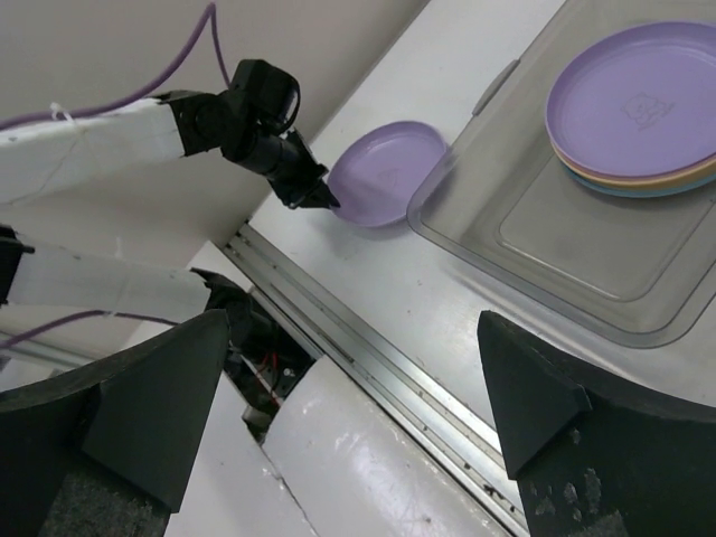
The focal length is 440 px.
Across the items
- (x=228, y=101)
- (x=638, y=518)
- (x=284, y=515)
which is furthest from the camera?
(x=284, y=515)

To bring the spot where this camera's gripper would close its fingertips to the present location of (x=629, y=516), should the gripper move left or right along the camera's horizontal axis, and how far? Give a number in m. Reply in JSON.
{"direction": "right", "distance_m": 0.046}

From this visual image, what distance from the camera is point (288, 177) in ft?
1.89

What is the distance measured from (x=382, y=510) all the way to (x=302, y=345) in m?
0.25

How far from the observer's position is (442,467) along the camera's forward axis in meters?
0.46

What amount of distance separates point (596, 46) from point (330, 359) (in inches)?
19.87

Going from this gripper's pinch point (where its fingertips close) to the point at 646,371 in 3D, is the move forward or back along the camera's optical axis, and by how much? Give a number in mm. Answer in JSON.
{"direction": "forward", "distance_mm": 253}

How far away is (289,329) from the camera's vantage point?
2.147 feet

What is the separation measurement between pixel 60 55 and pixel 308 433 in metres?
0.61

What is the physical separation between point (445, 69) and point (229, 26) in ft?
1.20

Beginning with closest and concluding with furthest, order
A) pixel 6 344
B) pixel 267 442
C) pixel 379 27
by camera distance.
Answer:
1. pixel 267 442
2. pixel 6 344
3. pixel 379 27

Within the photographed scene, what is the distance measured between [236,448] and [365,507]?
0.22 m

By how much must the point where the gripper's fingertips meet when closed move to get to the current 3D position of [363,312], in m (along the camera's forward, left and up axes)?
(0.446, 0.001, -0.045)

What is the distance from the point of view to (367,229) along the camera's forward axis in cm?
65.7

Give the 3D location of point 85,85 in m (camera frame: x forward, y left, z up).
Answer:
(0.630, 0.410, 0.261)

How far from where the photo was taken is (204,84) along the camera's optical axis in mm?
732

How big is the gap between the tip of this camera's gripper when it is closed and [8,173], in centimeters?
37.8

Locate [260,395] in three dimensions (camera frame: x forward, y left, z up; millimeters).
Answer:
(617, 152, -183)

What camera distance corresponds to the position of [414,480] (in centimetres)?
45.3

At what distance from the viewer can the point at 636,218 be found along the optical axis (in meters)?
0.47

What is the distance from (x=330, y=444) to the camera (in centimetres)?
52.3

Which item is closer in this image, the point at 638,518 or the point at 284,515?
the point at 638,518

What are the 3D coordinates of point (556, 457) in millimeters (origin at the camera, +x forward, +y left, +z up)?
(88, -38, -39)

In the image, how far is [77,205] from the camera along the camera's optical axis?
0.69 m

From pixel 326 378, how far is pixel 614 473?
20.49 inches

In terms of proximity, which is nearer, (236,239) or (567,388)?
(567,388)
